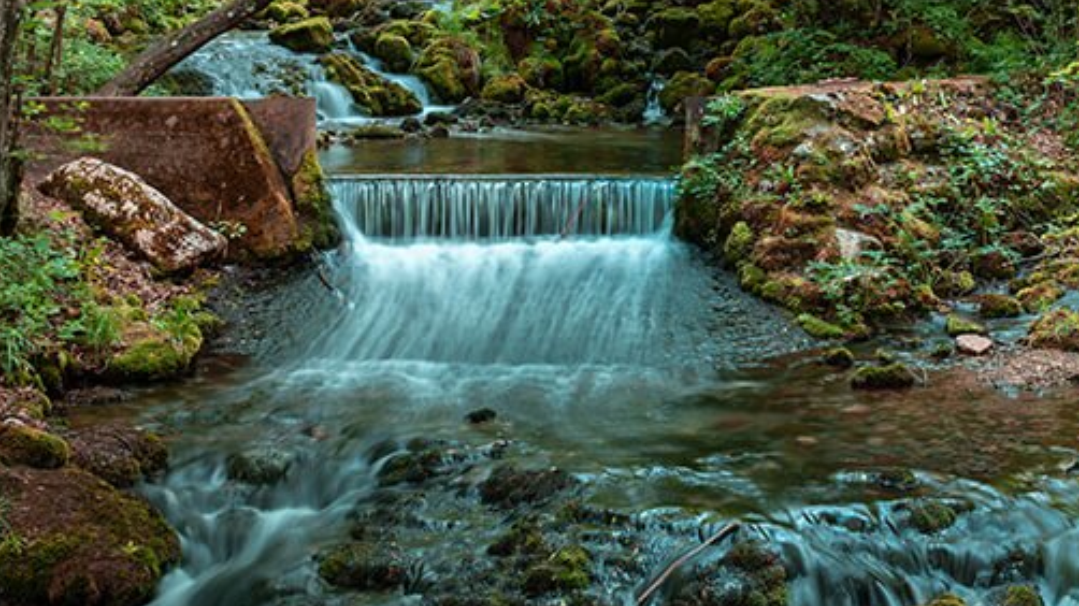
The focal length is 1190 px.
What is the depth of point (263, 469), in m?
6.418
